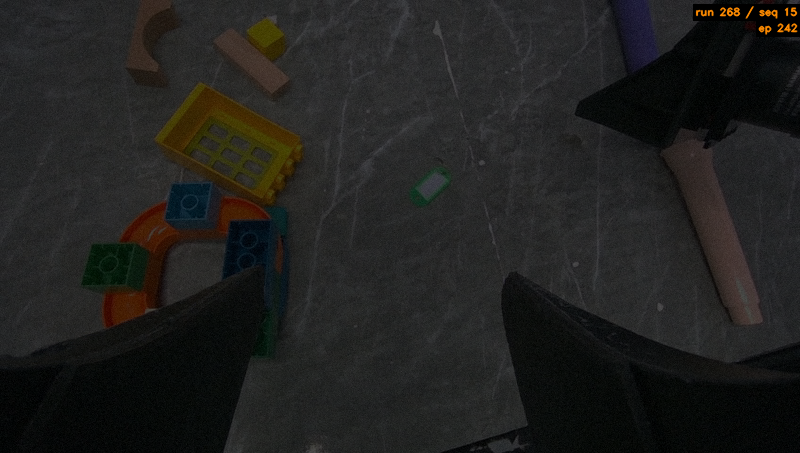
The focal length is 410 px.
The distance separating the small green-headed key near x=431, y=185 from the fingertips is 261 mm.
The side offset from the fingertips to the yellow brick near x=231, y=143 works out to 147 mm to the left.
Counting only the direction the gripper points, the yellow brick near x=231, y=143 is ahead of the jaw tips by 208 mm.
